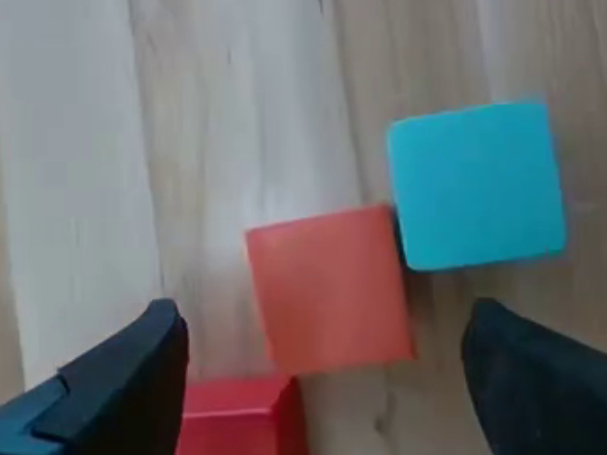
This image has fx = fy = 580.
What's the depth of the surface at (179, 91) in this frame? approx. 15.0 cm
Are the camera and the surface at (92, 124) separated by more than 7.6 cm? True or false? true
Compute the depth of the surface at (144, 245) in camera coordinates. approx. 15.1 cm
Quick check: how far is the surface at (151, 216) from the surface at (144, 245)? approx. 0.8 cm
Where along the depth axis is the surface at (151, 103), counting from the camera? approx. 15.1 cm
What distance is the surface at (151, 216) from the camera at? approx. 15.1 cm
